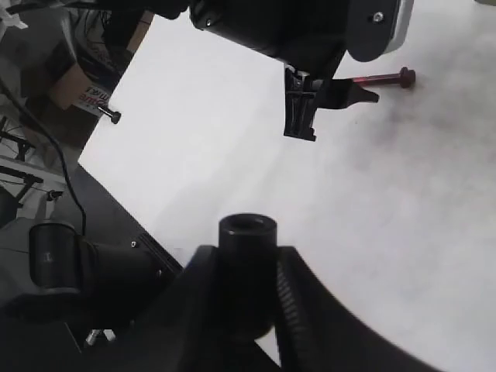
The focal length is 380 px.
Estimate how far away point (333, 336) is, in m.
0.071
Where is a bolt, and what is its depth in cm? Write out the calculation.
Location: (407, 77)
Opposite edges: (356, 77), (415, 77)
Apparent size = 415 − 356 = 59 px
Actual size ≈ 6.0 cm
Distance from the camera = focal length × actual size / apparent size = 380 × 6.0 / 59 = 38.6 cm
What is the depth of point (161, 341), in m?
0.068
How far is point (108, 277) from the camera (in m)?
0.417
